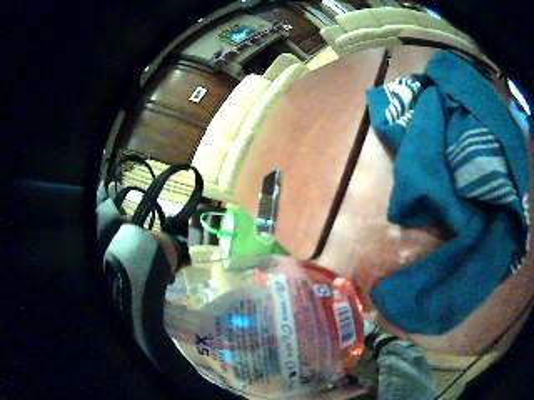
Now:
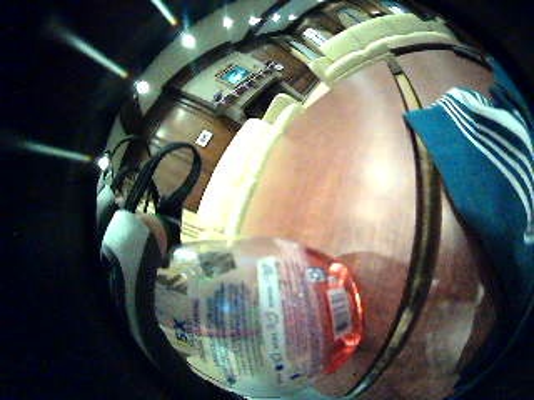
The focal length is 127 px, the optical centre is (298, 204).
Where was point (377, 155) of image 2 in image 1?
[346, 111]
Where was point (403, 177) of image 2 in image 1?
[354, 121]
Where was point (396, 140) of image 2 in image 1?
[357, 104]
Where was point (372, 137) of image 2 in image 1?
[346, 101]
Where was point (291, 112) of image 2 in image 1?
[292, 72]
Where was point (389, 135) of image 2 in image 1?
[355, 101]
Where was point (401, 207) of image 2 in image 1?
[350, 133]
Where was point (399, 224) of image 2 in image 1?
[348, 140]
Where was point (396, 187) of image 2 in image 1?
[350, 125]
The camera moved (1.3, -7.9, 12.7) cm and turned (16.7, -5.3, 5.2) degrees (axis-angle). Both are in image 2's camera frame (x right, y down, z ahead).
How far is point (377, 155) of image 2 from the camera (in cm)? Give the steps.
Match in image 1: (346, 111)
Lens distortion: too large to triangulate
Depth by eye ≈ 12.7 cm
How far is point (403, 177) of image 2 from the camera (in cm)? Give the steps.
Match in image 1: (354, 121)
Lens distortion: too large to triangulate
Depth by eye ≈ 9.6 cm
